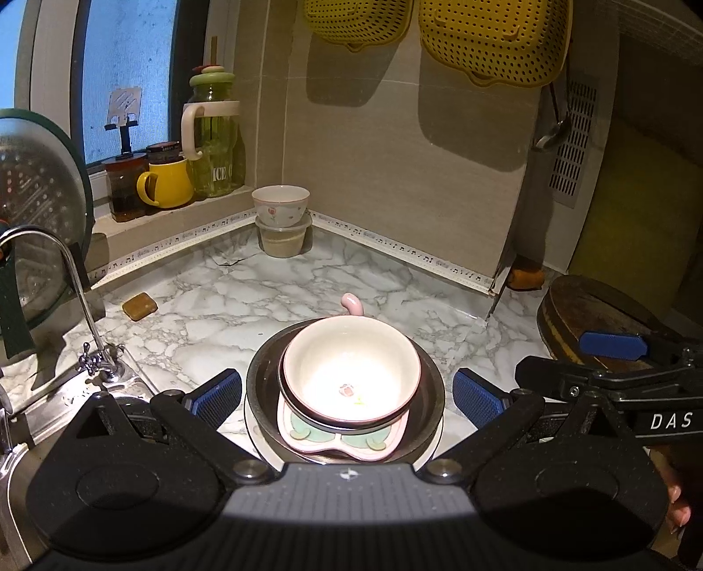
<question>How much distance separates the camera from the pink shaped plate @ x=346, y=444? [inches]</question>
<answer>9.3</answer>
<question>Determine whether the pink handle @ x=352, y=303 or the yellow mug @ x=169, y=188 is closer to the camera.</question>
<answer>pink handle</answer>
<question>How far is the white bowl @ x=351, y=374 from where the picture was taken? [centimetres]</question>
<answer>31.5</answer>
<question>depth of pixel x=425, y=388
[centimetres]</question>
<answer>30.9</answer>
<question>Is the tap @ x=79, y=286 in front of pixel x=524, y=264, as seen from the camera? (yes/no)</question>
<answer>Yes.</answer>
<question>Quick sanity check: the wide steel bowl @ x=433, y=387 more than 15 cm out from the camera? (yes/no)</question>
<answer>Yes.</answer>
